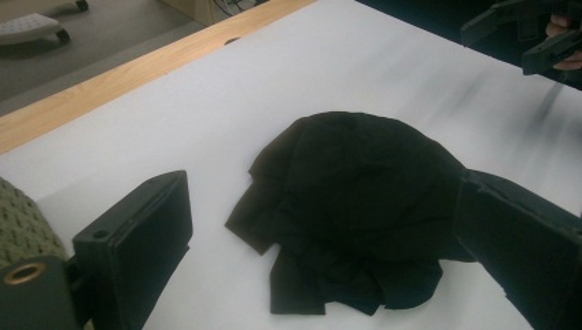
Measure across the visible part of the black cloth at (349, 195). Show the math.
Real size ~ 16.2 cm
Edges: (349, 113), (349, 304)
Size in pixels = 304 - 113 = 191 px
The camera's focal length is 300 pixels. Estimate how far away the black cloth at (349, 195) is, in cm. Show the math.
Depth = focal length * real size / size in pixels = 300 * 16.2 / 191 = 25.4 cm
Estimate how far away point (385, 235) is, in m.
0.229
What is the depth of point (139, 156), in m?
0.327
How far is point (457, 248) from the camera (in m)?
0.228
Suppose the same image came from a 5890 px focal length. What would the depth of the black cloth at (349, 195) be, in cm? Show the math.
Depth = focal length * real size / size in pixels = 5890 * 16.2 / 191 = 499.6 cm
